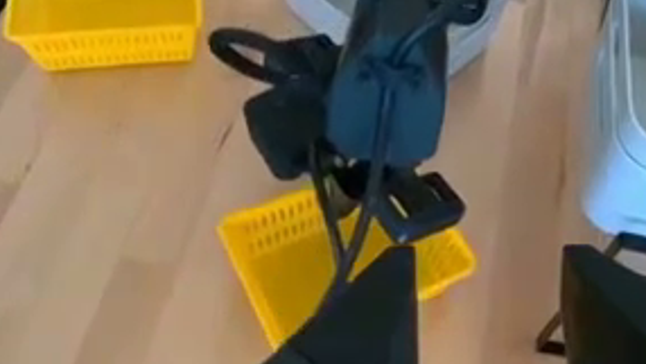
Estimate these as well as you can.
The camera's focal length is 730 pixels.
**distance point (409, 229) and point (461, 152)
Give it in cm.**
20.4 cm

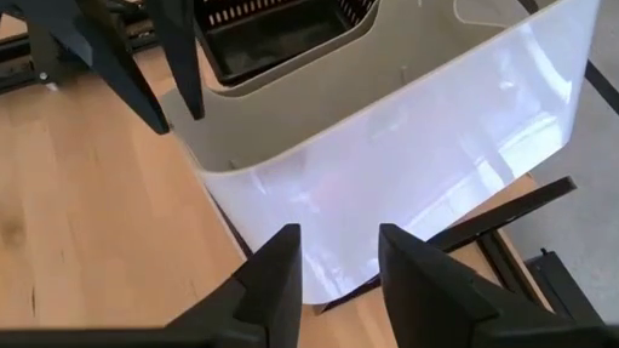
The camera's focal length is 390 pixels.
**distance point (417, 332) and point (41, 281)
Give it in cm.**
48.1 cm

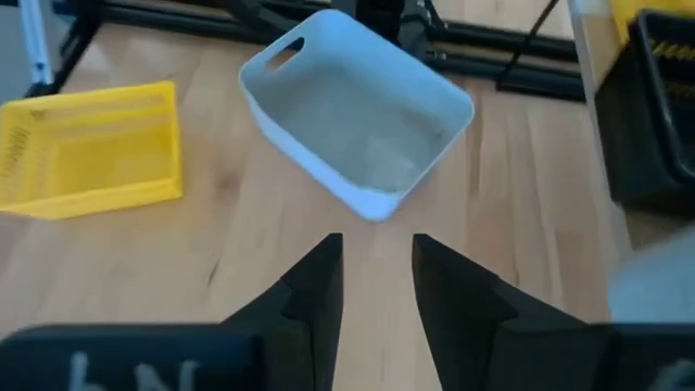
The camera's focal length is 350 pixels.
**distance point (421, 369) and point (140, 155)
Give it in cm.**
35.1 cm

